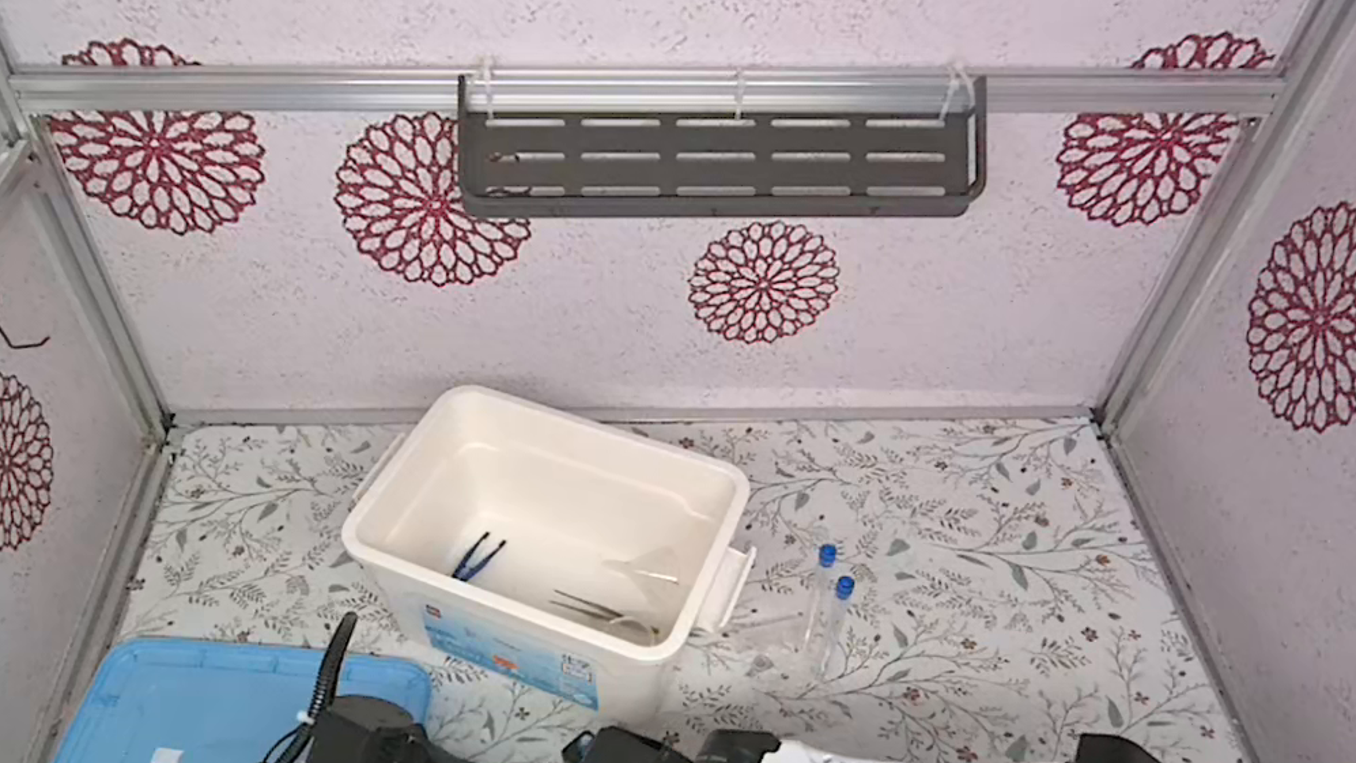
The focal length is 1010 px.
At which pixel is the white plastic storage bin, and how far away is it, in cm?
(506, 535), 111.8 cm
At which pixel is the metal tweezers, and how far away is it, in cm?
(563, 599), 106.4 cm
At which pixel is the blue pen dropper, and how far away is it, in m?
(460, 571), 1.085 m
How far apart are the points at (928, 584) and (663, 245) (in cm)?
46.5
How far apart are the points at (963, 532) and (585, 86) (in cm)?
62.6
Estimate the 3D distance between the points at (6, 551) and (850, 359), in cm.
94.1
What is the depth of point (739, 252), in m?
1.120
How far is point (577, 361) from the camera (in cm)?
123.5
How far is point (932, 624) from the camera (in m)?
1.052
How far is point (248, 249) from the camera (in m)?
1.096
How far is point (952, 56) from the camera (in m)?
0.948
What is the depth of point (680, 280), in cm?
114.6
